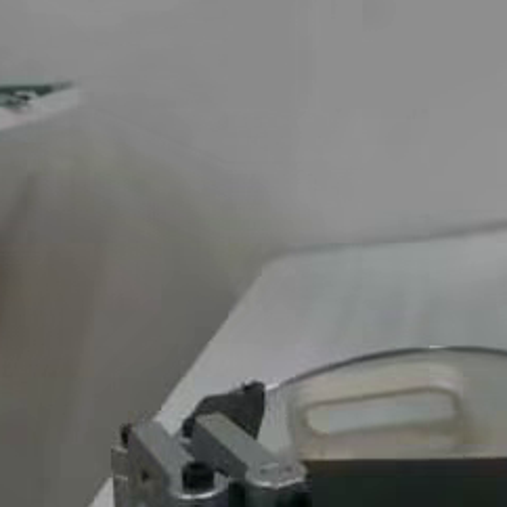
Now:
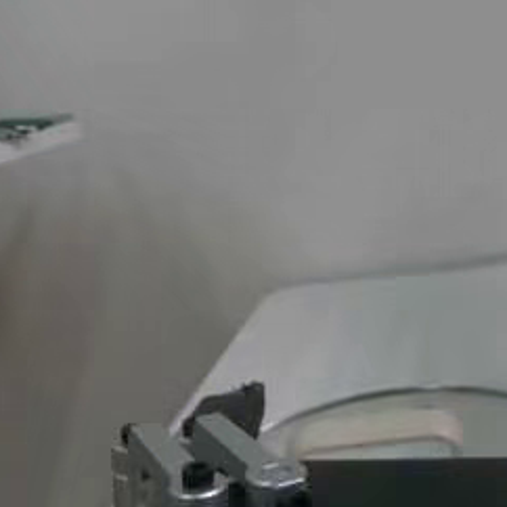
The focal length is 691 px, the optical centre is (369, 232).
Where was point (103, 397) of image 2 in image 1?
[108, 366]
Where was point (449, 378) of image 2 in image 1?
[450, 339]
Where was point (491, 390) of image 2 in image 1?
[491, 350]
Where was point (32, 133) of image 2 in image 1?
[32, 99]
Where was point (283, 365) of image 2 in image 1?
[283, 335]
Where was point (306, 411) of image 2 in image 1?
[307, 373]
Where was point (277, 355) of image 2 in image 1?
[277, 325]
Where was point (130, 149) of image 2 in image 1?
[130, 118]
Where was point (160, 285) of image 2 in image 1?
[162, 255]
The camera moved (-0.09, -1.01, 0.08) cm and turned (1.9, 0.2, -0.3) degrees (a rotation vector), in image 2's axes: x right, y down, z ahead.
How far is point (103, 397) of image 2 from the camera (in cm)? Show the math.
Same point in image 1: (108, 366)
Lens distortion: small
With the camera's turn undone = (108, 366) rotated by (-1.9, -0.2, 0.3) degrees = (103, 389)
Shift in y = 389 - 397 = -8 px, too small to triangulate
Depth ≈ 80.0 cm
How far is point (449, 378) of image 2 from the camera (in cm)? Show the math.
Same point in image 1: (450, 339)
Lens distortion: small
With the camera's turn undone = (450, 339) rotated by (-1.9, -0.2, 0.3) degrees = (447, 363)
Shift in y = 363 - 378 = -15 px
Pixels from centre = 363 - 232 = 131 px
Depth = (focal length × move down - pixels from centre × move ahead) / shift = (691 × (-1.01) - 131 × 0.08) / (-15) = (-697.91 - 10.48) / (-15) = -708.39 / (-15) = 47.2 cm
